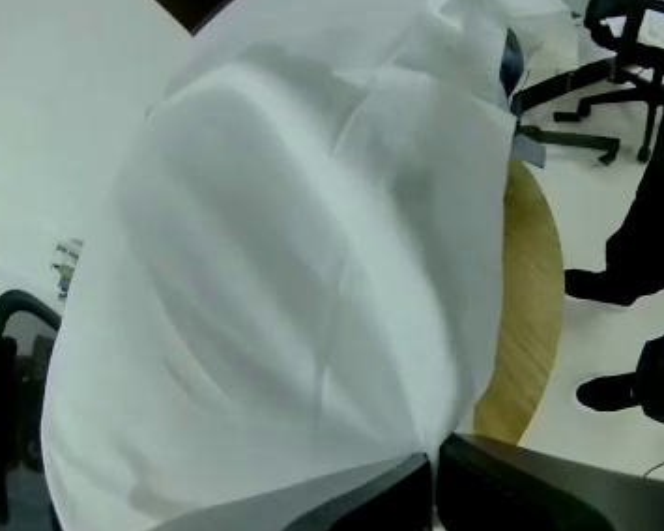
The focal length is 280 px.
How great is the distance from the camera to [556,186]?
0.860 meters

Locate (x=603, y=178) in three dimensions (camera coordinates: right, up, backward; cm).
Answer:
(99.6, 38.8, -74.6)

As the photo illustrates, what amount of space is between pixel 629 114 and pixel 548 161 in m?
0.515

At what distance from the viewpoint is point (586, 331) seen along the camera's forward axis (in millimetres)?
616

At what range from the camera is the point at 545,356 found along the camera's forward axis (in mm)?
163

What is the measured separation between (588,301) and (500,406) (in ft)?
2.721

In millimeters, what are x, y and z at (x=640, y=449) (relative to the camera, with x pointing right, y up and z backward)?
(833, -525, -372)

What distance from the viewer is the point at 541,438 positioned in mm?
582

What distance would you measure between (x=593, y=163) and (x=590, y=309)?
63.6 cm

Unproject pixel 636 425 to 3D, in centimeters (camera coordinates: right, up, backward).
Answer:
(83.8, -45.6, -40.9)

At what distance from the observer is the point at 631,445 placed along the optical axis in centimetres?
39.6

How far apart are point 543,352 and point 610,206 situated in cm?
102.6

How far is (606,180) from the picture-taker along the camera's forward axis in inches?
28.87

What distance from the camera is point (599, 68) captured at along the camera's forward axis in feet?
2.862

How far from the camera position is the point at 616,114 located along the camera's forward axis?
0.790 meters

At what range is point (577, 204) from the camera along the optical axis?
783 mm
